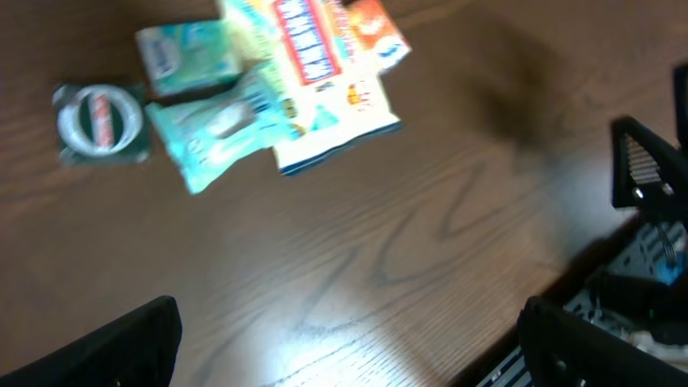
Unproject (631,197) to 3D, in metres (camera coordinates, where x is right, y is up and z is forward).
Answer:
(0.237, -0.003, 0.287)

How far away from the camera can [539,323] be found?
3.32 inches

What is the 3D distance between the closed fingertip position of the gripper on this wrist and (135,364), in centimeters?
5.1

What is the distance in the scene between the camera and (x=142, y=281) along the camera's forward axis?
306 mm

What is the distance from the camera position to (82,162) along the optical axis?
281mm

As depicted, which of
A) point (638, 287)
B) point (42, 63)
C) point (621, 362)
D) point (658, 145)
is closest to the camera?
point (621, 362)

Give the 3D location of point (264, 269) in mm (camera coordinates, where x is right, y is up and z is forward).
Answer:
(-80, -74, 341)

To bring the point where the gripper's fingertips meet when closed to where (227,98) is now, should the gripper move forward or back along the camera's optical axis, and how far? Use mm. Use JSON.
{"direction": "forward", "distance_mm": 211}

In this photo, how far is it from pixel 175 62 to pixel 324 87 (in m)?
0.132

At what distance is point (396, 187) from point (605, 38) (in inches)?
16.89

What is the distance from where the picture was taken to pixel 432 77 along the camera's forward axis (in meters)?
0.418

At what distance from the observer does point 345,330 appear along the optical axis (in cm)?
36.4

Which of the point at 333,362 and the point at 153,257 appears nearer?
the point at 153,257

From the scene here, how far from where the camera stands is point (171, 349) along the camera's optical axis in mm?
93

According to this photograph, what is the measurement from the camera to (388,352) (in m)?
0.378

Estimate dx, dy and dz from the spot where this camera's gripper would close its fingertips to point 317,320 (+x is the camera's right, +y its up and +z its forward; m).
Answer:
(-0.029, -0.096, 0.260)

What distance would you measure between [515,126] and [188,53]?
0.391 metres

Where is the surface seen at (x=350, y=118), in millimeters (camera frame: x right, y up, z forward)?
(4, 75, 347)

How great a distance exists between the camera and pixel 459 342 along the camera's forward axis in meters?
0.408

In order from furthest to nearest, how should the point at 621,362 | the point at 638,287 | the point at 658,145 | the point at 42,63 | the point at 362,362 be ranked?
the point at 638,287 > the point at 362,362 > the point at 42,63 > the point at 658,145 > the point at 621,362

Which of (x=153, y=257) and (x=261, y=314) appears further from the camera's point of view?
(x=261, y=314)

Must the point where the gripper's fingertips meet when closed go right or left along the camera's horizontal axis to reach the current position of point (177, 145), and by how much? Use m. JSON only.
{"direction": "left", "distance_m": 0.144}

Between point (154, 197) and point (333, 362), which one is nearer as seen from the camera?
point (154, 197)

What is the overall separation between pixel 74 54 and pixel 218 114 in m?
0.135

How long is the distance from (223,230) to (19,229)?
15.6cm

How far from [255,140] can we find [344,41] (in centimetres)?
12.7

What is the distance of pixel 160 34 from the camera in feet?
0.970
